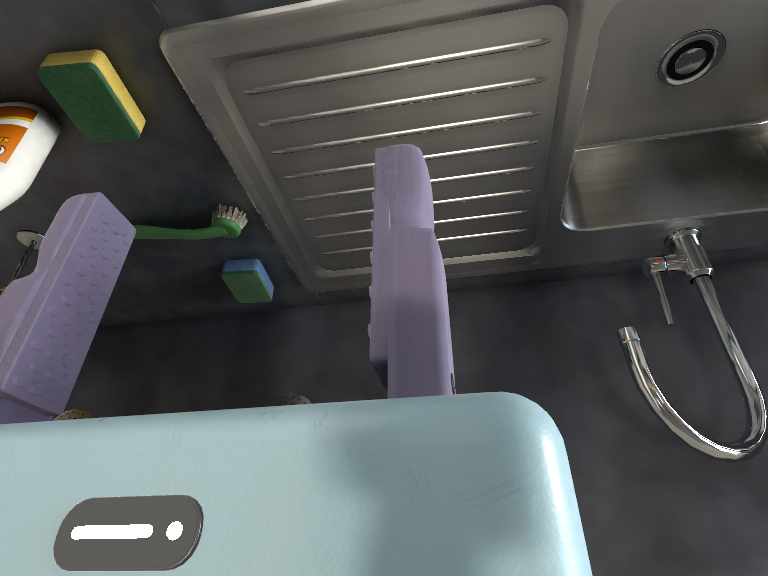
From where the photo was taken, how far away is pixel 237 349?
35.95 inches

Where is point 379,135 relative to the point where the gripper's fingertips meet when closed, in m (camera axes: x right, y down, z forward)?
(-0.004, -0.165, 0.474)

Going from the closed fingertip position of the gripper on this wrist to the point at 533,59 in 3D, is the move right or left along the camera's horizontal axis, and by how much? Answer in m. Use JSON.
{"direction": "right", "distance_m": 0.165}

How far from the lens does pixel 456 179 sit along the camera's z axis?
65.3 centimetres

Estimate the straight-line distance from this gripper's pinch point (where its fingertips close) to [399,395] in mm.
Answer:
63

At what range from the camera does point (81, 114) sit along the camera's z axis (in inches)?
20.45

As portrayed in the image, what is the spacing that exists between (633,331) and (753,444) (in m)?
0.18

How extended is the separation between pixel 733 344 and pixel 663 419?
0.21 m

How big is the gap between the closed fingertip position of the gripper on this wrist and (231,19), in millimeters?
448

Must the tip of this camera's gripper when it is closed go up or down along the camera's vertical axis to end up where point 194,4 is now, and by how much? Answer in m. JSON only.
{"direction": "up", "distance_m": 0.249}

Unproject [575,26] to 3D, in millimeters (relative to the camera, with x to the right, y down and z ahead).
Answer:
(196, -267, 474)

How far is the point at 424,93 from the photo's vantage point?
54.2 centimetres

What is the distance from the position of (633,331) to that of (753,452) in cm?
18.9

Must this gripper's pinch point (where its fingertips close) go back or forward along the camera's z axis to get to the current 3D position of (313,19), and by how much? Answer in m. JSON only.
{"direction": "forward", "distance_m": 0.348}

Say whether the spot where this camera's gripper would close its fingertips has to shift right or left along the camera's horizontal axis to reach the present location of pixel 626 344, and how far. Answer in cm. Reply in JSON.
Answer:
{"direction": "right", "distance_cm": 30.4}

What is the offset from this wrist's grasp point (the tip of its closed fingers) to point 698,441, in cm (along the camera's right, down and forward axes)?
(35.8, 20.3, 41.1)

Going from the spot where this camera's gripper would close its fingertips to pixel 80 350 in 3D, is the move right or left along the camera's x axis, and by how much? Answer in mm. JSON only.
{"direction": "left", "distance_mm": 70}

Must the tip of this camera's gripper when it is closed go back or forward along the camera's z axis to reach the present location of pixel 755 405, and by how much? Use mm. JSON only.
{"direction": "forward", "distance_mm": 481}

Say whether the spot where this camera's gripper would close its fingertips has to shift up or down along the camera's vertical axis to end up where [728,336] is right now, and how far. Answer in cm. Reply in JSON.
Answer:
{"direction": "down", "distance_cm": 9.7}

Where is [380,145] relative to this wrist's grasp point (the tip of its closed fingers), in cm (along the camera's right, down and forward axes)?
(-0.3, -15.7, 48.9)
